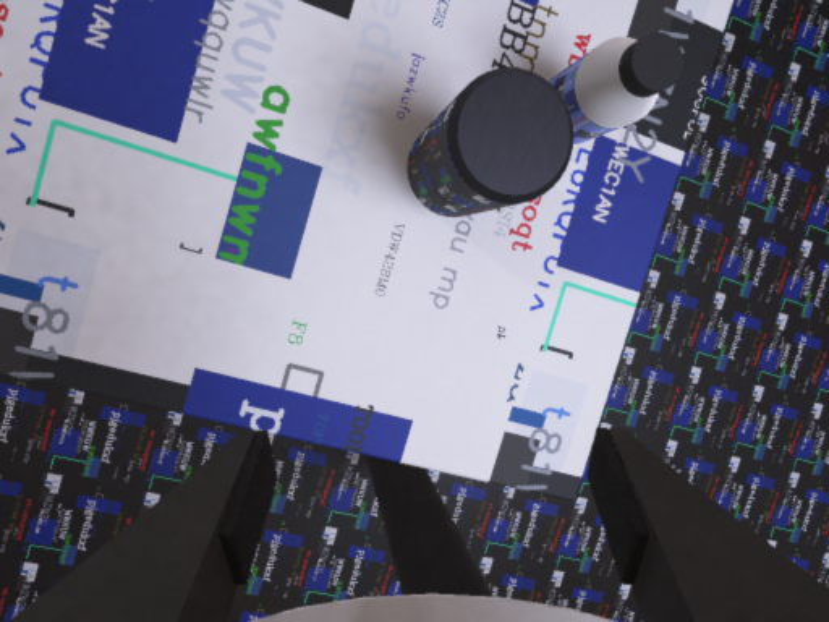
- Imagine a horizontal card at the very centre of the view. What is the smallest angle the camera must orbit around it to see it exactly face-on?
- 12 degrees
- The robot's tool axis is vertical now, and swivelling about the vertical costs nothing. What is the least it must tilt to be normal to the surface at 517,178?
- 0 degrees
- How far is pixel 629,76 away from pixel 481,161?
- 10.1 cm
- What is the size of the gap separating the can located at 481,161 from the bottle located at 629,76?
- 3.6 cm
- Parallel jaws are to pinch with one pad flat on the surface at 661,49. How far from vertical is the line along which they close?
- 0 degrees
